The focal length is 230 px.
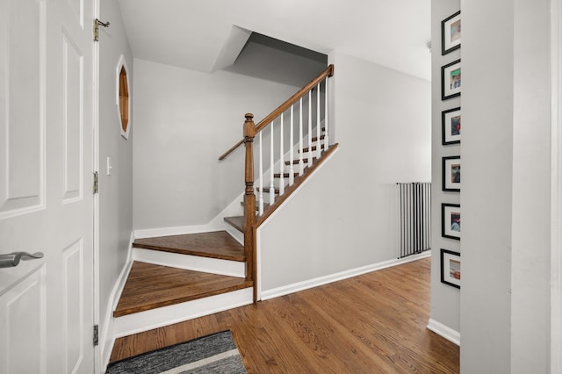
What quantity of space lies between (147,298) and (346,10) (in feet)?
9.19

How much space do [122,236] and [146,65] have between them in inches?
80.7

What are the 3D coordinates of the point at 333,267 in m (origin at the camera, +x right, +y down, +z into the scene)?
(0.57, 0.87, 2.51)

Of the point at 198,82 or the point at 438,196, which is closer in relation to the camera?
the point at 438,196

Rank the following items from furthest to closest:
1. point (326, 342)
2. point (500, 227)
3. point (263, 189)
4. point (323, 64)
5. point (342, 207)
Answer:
point (323, 64), point (263, 189), point (342, 207), point (326, 342), point (500, 227)

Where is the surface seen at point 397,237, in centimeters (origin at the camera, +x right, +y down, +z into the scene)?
(148, 64, 294)

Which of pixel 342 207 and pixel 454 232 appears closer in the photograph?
pixel 454 232

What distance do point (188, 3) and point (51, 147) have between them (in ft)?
5.53

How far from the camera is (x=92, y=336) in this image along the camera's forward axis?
1192 mm

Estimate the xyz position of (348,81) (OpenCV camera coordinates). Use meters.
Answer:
(0.76, -1.19, 2.61)

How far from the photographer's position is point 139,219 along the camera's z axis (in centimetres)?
279

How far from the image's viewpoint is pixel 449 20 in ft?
5.19

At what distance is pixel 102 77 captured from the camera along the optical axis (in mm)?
1377

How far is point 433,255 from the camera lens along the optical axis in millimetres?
1729

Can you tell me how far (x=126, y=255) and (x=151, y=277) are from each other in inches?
14.3

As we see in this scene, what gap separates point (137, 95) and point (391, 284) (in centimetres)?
355

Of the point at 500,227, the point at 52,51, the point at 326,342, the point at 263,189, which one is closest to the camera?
the point at 52,51

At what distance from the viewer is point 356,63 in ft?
8.70

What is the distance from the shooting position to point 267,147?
11.7 ft

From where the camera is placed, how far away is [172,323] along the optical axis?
1753mm

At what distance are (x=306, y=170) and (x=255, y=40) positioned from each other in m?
2.16

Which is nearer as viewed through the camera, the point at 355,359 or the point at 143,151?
the point at 355,359

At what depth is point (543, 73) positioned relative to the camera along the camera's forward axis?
30.2 inches
